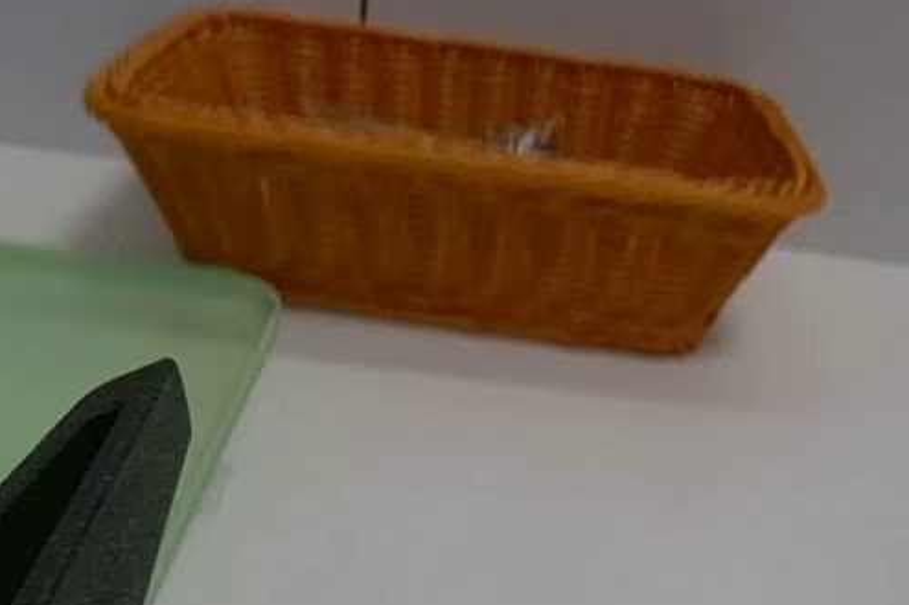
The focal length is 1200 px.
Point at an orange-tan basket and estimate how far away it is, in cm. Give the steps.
Pixel: (310, 131)
Edges: (114, 133), (781, 229)
Size in pixels = sqrt((781 - 114)^2 + (229 - 133)^2) = 674 px
Actual size ≈ 25.6 cm
Depth = focal length * actual size / size in pixels = 1200 * 25.6 / 674 = 45.6 cm
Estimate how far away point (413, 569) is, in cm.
36.5
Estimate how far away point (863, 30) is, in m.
0.609
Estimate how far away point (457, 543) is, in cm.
37.9
